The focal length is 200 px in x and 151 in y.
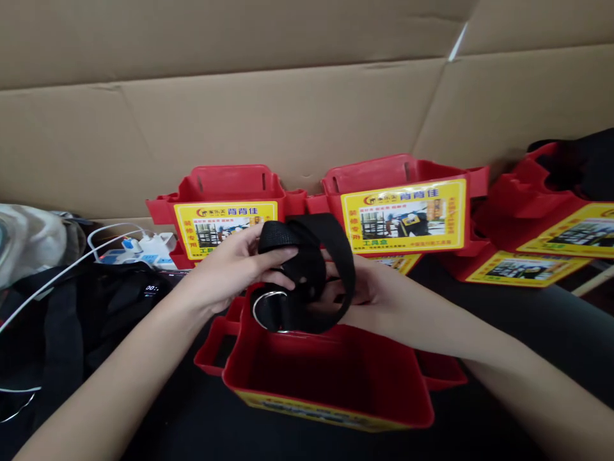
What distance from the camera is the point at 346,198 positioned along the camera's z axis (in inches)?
10.42

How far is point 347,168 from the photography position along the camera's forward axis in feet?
1.159

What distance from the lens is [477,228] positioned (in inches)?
16.25

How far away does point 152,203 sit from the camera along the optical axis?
0.718ft

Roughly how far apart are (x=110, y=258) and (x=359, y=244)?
51.3 cm

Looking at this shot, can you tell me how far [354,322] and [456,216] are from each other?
0.207 metres

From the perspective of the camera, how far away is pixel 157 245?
0.354 m

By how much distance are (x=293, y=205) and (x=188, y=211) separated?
5.49 inches

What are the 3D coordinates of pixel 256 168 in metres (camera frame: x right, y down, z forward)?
(-0.082, -0.133, 0.318)

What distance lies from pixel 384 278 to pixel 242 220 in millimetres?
174

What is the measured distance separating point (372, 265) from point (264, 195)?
244 millimetres

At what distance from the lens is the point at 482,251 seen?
403mm

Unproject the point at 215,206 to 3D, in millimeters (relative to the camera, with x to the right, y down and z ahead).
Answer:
(-112, -39, 232)

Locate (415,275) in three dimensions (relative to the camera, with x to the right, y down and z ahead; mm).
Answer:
(228, 128, 509)

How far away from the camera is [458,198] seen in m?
0.262

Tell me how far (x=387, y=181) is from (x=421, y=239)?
139 millimetres

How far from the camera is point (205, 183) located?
1.000ft

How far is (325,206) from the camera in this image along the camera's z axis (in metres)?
0.282
